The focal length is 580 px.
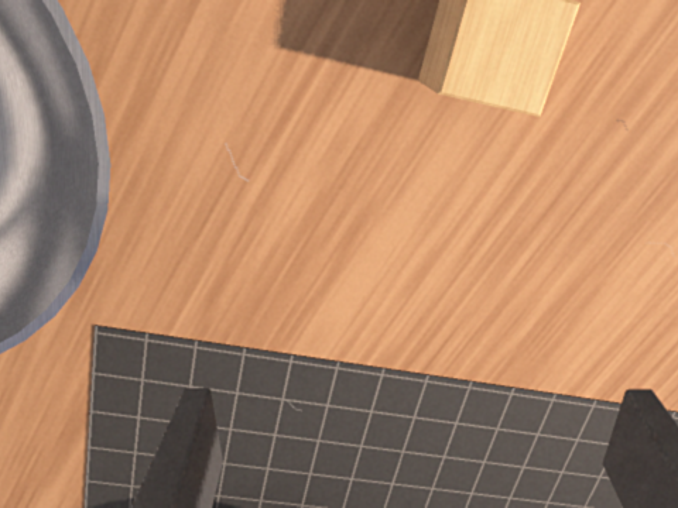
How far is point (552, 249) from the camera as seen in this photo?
0.20 meters

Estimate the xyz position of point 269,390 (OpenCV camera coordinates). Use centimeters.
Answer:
(-2.6, 5.1, 21.4)

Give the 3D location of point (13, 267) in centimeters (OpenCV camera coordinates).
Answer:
(-9.9, 0.4, 17.5)

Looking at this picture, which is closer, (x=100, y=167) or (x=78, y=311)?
(x=100, y=167)

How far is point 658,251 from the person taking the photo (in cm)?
20.1

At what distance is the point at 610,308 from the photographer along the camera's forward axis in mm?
209

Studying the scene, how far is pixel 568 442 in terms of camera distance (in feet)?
0.76

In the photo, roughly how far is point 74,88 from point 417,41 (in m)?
0.10

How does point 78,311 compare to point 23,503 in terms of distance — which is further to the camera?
point 23,503

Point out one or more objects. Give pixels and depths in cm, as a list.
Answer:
- block (497, 51): 14.4 cm

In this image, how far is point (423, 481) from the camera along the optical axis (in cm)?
23.6

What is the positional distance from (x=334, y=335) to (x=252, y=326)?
2.9 centimetres

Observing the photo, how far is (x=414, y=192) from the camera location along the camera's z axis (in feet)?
0.61

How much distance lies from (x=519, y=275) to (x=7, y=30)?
17.3cm

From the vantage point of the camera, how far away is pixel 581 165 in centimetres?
18.7

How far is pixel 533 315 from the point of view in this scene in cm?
20.8

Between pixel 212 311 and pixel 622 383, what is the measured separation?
0.520 ft
